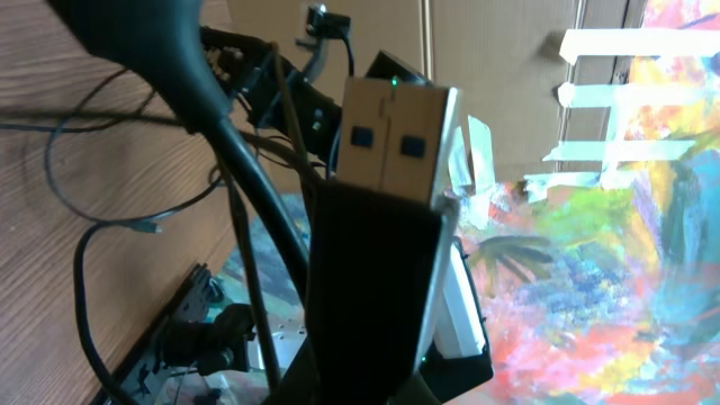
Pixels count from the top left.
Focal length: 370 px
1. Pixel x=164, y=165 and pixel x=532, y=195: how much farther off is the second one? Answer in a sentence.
My estimate is 15.2 inches.
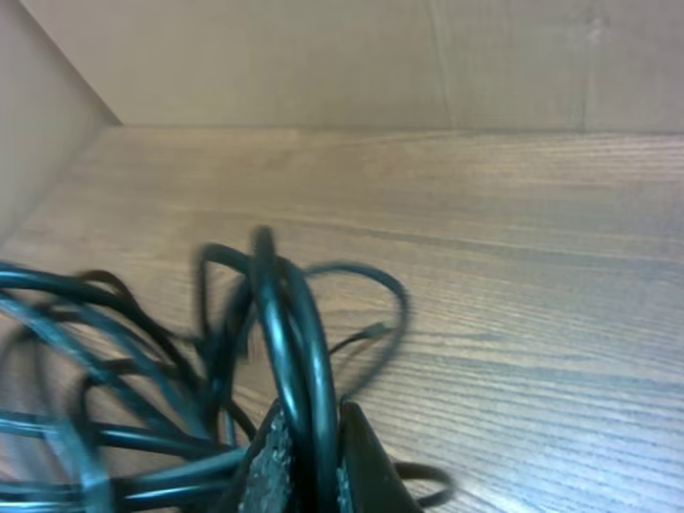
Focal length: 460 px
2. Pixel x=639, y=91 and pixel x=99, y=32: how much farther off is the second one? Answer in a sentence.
My estimate is 9.9 inches.
